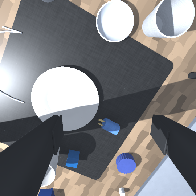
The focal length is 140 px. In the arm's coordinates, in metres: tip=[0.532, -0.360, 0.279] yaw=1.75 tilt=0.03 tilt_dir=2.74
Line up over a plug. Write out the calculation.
Plug: at (109, 126)
Going straight down, the gripper lands at: (95, 74)
Offset right in the image ≈ 0.036 m
Offset up in the image ≈ -0.134 m
Image right, in the arm's axes = (cos(yaw), sin(yaw)) = (cos(1.75), sin(1.75)) = (-0.178, 0.984)
Image up, in the arm's axes = (-sin(yaw), cos(yaw)) = (-0.984, -0.178)
Move = offset right × image right + offset up × image up = 0.036 × (-0.178, 0.984) + (-0.134) × (-0.984, -0.178) = (0.125, 0.059) m
Target = tip + move = (0.532, -0.360) + (0.125, 0.059) = (0.657, -0.301) m
Distance to move = √(0.125² + 0.059²) = 0.138 m
Lined up before the move (within 0.02 m)? 0.138 ≥ 0.02, so no
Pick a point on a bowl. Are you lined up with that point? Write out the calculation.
Bowl: at (114, 21)
Going straight down, the gripper lands at: (95, 74)
Offset right in the image ≈ 0.044 m
Offset up in the image ≈ 0.125 m
Image right, in the arm's axes = (cos(yaw), sin(yaw)) = (cos(1.75), sin(1.75)) = (-0.178, 0.984)
Image up, in the arm's axes = (-sin(yaw), cos(yaw)) = (-0.984, -0.178)
Move = offset right × image right + offset up × image up = 0.044 × (-0.178, 0.984) + 0.125 × (-0.984, -0.178) = (-0.131, 0.021) m
Target = tip + move = (0.532, -0.360) + (-0.131, 0.021) = (0.401, -0.339) m
Distance to move = √((-0.131)² + 0.021²) = 0.133 m
Lined up (within 0.02 m)? 0.133 ≥ 0.02, so no
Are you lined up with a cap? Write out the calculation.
Cap: at (125, 163)
Going straight down, the gripper lands at: (95, 74)
Offset right in the image ≈ 0.089 m
Offset up in the image ≈ -0.269 m
Image right, in the arm's axes = (cos(yaw), sin(yaw)) = (cos(1.75), sin(1.75)) = (-0.178, 0.984)
Image up, in the arm's axes = (-sin(yaw), cos(yaw)) = (-0.984, -0.178)
Move = offset right × image right + offset up × image up = 0.089 × (-0.178, 0.984) + (-0.269) × (-0.984, -0.178) = (0.249, 0.135) m
Target = tip + move = (0.532, -0.360) + (0.249, 0.135) = (0.781, -0.225) m
Distance to move = √(0.249² + 0.135²) = 0.283 m
Lined up (within 0.02 m)? 0.283 ≥ 0.02, so no
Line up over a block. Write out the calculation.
Block: at (72, 158)
Going straight down, the gripper lands at: (95, 74)
Offset right in the image ≈ -0.069 m
Offset up in the image ≈ -0.242 m
Image right, in the arm's axes = (cos(yaw), sin(yaw)) = (cos(1.75), sin(1.75)) = (-0.178, 0.984)
Image up, in the arm's axes = (-sin(yaw), cos(yaw)) = (-0.984, -0.178)
Move = offset right × image right + offset up × image up = -0.069 × (-0.178, 0.984) + (-0.242) × (-0.984, -0.178) = (0.250, -0.025) m
Target = tip + move = (0.532, -0.360) + (0.250, -0.025) = (0.782, -0.385) m
Distance to move = √(0.250² + (-0.025)²) = 0.251 m
Lined up before the move (within 0.02 m)? 0.251 ≥ 0.02, so no
